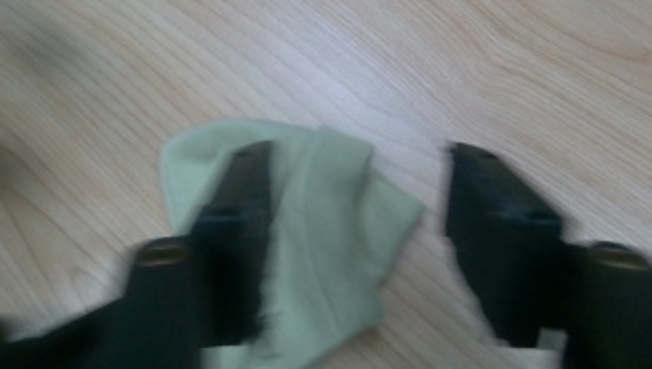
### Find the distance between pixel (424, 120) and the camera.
approx. 18.8 cm

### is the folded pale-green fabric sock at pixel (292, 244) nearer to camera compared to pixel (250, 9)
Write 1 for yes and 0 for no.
1

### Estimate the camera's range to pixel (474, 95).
approx. 19.1 cm

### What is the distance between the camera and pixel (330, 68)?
approx. 19.6 cm

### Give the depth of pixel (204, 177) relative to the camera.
approx. 18.2 cm

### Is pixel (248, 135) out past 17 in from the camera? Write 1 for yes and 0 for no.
0

